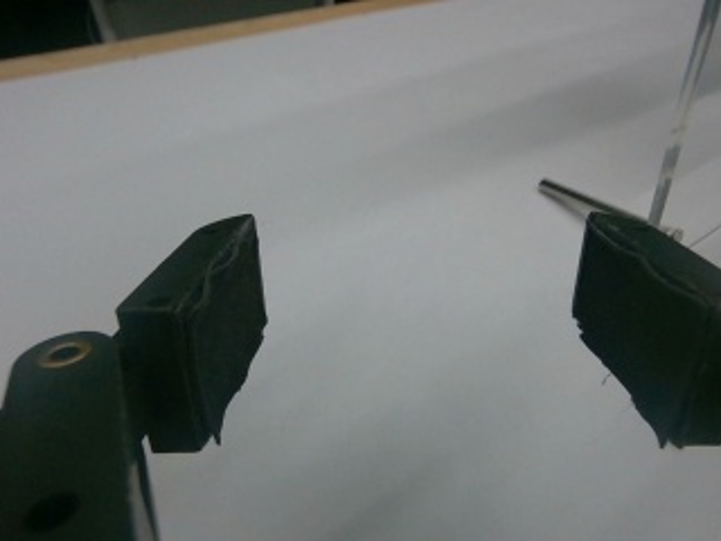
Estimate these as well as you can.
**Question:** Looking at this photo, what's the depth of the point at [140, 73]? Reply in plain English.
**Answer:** It's 33 centimetres away.

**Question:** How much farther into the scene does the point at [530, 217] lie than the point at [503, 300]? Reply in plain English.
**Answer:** About 4 centimetres.

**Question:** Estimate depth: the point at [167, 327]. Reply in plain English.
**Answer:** The camera is 7 centimetres from the point at [167, 327].

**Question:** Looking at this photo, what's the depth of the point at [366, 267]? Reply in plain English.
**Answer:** It's roughly 19 centimetres from the lens.

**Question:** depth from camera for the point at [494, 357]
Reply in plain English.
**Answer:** Its depth is about 16 centimetres.

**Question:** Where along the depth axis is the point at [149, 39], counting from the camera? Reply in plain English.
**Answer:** Its depth is about 43 centimetres.

